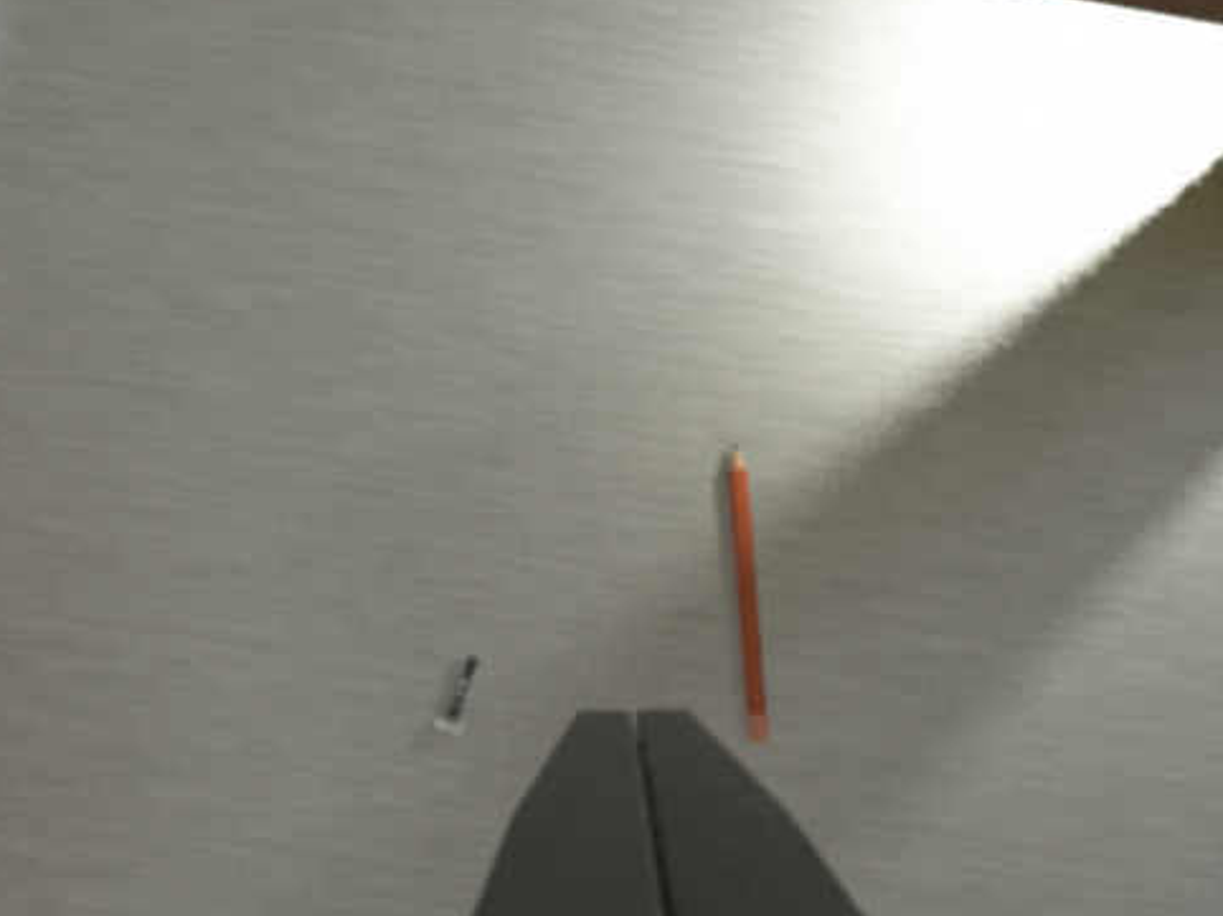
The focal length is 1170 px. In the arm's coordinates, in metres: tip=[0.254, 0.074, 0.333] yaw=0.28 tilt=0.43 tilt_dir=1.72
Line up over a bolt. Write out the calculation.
Bolt: at (460, 699)
Spot straight below the gripper: (526, 571)
Error right in the picture ≈ -0.025 m
Error up in the picture ≈ -0.047 m
Picture right, in the arm's axes = (cos(yaw), sin(yaw)) = (cos(0.28), sin(0.28)) = (0.961, 0.276)
Picture up, in the arm's axes = (-sin(yaw), cos(yaw)) = (-0.276, 0.961)
Move = error right × picture right + error up × picture up = -0.025 × (0.961, 0.276) + (-0.047) × (-0.276, 0.961) = (-0.011, -0.052) m
Target = tip + move = (0.254, 0.074) + (-0.011, -0.052) = (0.243, 0.022) m
Distance to move = √((-0.011)² + (-0.052)²) = 0.053 m
Lined up to begin with (within 0.02 m)? 0.053 ≥ 0.02, so no
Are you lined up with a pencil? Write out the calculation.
Pencil: at (747, 597)
Spot straight below the gripper: (526, 571)
Error right in the picture ≈ 0.081 m
Error up in the picture ≈ -0.011 m
Picture right, in the arm's axes = (cos(yaw), sin(yaw)) = (cos(0.28), sin(0.28)) = (0.961, 0.276)
Picture up, in the arm's axes = (-sin(yaw), cos(yaw)) = (-0.276, 0.961)
Move = error right × picture right + error up × picture up = 0.081 × (0.961, 0.276) + (-0.011) × (-0.276, 0.961) = (0.081, 0.012) m
Target = tip + move = (0.254, 0.074) + (0.081, 0.012) = (0.335, 0.086) m
Distance to move = √(0.081² + 0.012²) = 0.082 m
Lined up (within 0.02 m)? 0.082 ≥ 0.02, so no
